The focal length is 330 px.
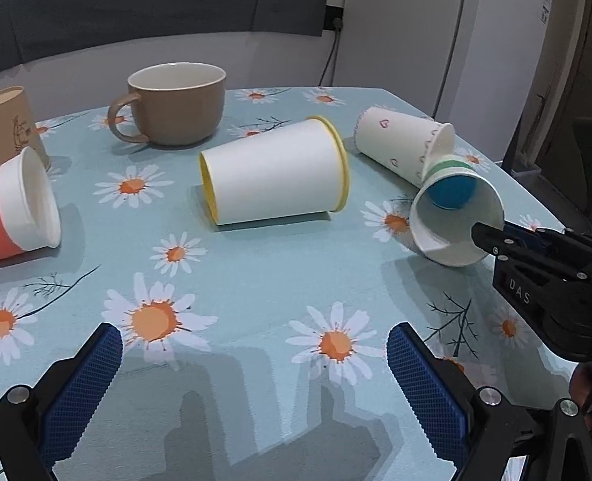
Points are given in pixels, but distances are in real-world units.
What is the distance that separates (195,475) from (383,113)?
32.8cm

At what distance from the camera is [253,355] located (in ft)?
0.549

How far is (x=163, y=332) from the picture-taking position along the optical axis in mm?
165

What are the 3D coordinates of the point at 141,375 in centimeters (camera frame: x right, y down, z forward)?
(-7.6, 7.0, 14.5)

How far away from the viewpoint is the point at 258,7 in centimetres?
79.0

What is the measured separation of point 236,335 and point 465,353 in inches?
5.76

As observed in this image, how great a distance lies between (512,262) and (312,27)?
1.030m

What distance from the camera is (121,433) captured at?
12.0 centimetres

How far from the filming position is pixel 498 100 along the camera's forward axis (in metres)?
0.771

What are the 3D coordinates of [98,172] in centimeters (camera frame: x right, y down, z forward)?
(-17.8, -6.2, 25.8)

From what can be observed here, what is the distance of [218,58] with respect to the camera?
2.803 feet

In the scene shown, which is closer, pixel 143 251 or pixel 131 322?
pixel 131 322

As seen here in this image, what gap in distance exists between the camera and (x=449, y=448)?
0.068m

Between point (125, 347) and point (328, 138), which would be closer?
point (125, 347)

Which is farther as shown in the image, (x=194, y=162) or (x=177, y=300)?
(x=194, y=162)

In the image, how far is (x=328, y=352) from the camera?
176 millimetres

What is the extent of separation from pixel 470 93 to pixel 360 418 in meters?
0.827

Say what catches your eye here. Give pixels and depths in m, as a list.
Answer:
- white fridge (442, 19): 0.623 m
- tan paper cup (10, 126): 0.191 m
- brown mug (174, 110): 0.264 m
- yellow-rimmed white cup (275, 171): 0.209 m
- daisy tablecloth (200, 313): 0.179 m
- heart-print white cup (404, 142): 0.278 m
